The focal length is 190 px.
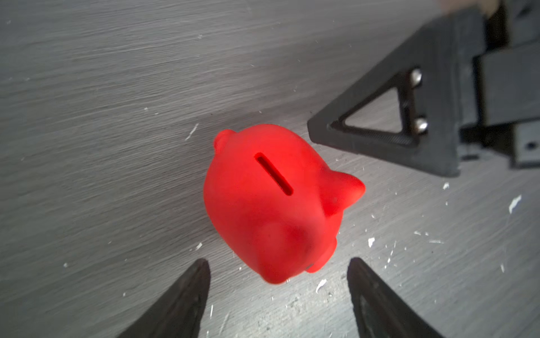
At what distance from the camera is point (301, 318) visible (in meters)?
0.191

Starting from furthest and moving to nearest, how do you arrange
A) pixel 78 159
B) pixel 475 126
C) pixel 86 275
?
pixel 78 159 > pixel 86 275 > pixel 475 126

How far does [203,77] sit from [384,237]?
286 mm

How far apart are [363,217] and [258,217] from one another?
168mm

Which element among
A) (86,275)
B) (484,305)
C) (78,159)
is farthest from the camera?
(484,305)

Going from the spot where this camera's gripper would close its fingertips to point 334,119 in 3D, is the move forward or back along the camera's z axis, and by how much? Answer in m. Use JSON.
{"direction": "forward", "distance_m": 0.019}

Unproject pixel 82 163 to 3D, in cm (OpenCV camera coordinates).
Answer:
(-19.4, -0.1, 19.2)

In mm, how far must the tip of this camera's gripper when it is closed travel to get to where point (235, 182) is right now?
50

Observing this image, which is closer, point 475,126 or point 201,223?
point 475,126

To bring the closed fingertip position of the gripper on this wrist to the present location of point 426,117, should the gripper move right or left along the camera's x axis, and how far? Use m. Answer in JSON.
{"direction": "right", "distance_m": 0.067}

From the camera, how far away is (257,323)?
0.604 feet

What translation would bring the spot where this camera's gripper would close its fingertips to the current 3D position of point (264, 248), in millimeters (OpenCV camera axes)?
(-5, -7, 8)

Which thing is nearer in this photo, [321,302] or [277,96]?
[321,302]

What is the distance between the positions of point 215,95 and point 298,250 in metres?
0.196

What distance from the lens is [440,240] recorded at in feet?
0.769

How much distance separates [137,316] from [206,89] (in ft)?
0.746

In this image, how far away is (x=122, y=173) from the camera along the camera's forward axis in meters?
0.195

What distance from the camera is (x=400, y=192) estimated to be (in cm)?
24.1

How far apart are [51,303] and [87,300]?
0.089 feet

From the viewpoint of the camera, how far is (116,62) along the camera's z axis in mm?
222

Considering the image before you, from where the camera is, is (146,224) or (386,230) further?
(386,230)

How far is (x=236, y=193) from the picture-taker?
4.50 inches

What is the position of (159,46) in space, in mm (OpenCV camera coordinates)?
(-142, -138, 236)

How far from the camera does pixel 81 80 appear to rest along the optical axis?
0.211 m

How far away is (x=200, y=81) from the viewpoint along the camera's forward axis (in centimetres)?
23.3

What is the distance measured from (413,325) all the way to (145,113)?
0.864 ft

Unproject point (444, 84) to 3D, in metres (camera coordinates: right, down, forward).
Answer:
(0.070, -0.030, 0.076)
